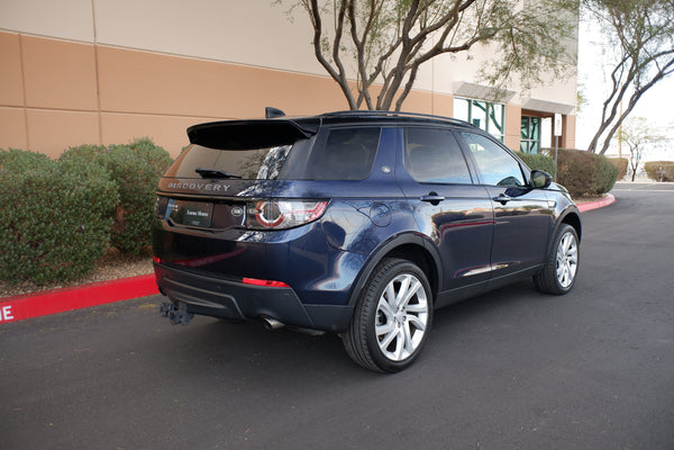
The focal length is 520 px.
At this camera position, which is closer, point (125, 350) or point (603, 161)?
point (125, 350)

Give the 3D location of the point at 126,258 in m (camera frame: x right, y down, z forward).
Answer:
(-2.78, 0.44, 6.82)

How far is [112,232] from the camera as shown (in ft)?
20.9

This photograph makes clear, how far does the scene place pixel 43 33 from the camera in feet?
28.3

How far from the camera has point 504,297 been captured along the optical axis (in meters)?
5.53

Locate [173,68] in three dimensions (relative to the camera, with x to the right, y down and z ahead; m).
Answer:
(-3.24, -3.11, 10.25)

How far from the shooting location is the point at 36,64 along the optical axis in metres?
8.62

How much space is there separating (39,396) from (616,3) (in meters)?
16.3

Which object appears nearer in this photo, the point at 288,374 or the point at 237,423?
the point at 237,423

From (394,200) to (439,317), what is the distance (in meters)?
1.76

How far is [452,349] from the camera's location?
405 cm

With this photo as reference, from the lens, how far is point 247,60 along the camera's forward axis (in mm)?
11281

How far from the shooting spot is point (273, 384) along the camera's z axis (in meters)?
3.45

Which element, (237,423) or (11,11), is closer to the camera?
(237,423)

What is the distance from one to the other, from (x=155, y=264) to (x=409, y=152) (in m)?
2.05

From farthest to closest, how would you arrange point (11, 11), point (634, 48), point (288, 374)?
point (634, 48), point (11, 11), point (288, 374)

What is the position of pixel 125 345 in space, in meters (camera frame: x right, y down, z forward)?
(-1.71, 0.98, 4.18)

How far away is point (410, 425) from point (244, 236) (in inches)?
57.3

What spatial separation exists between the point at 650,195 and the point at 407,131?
22092 millimetres

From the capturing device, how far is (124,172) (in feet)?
20.8

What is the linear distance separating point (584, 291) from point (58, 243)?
5.65 metres

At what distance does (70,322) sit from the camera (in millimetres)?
4816

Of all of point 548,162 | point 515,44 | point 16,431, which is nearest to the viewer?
point 16,431
